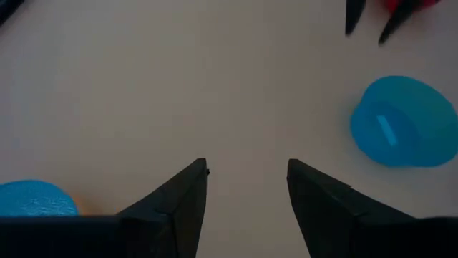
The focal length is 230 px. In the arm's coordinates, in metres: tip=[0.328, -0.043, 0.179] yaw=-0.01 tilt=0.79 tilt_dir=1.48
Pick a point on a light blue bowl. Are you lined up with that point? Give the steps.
Light blue bowl: at (36, 199)
Where the gripper would land if lowered straight down: (227, 214)
Error right in the image ≈ -0.186 m
Error up in the image ≈ 0.005 m
Image right, in the arm's axes = (cos(yaw), sin(yaw)) = (cos(-0.01), sin(-0.01)) = (1.000, -0.010)
Image up, in the arm's axes = (-sin(yaw), cos(yaw)) = (0.010, 1.000)
Move = error right · image right + error up · image up = -0.186 · (1.000, -0.010) + 0.005 · (0.010, 1.000) = (-0.186, 0.007) m
Goal = tip + move = (0.328, -0.043) + (-0.186, 0.007) = (0.142, -0.036) m
Length of the move = √((-0.186)² + 0.007²) = 0.186 m
Lined up (within 0.02 m)? 0.186 ≥ 0.02, so no
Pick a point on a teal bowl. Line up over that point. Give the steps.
Teal bowl: at (404, 122)
Where the gripper would land if lowered straight down: (227, 214)
Error right in the image ≈ 0.255 m
Error up in the image ≈ 0.124 m
Image right, in the arm's axes = (cos(yaw), sin(yaw)) = (cos(-0.01), sin(-0.01)) = (1.000, -0.010)
Image up, in the arm's axes = (-sin(yaw), cos(yaw)) = (0.010, 1.000)
Move = error right · image right + error up · image up = 0.255 · (1.000, -0.010) + 0.124 · (0.010, 1.000) = (0.256, 0.121) m
Goal = tip + move = (0.328, -0.043) + (0.256, 0.121) = (0.584, 0.078) m
Length of the move = √(0.256² + 0.121²) = 0.283 m
Lined up before the move (within 0.02 m)? 0.283 ≥ 0.02, so no
